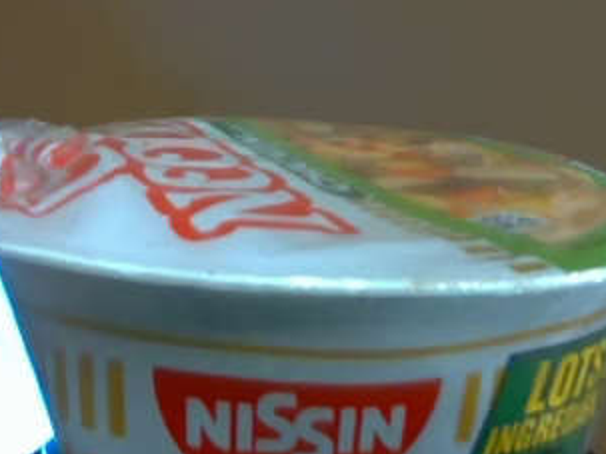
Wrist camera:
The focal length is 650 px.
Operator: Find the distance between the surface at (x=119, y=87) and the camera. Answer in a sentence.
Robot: The surface at (x=119, y=87) sits 296 mm from the camera.
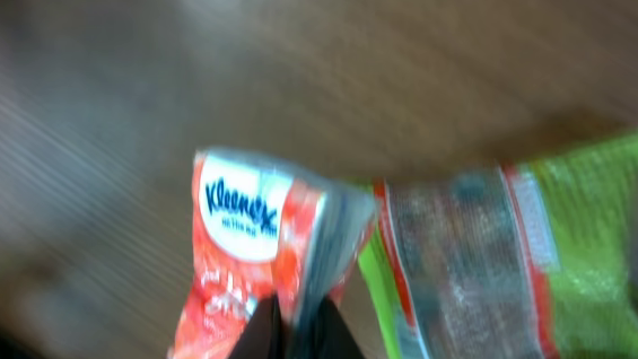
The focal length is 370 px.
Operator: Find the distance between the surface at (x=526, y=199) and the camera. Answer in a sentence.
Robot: The surface at (x=526, y=199) sits 197 mm from the camera.
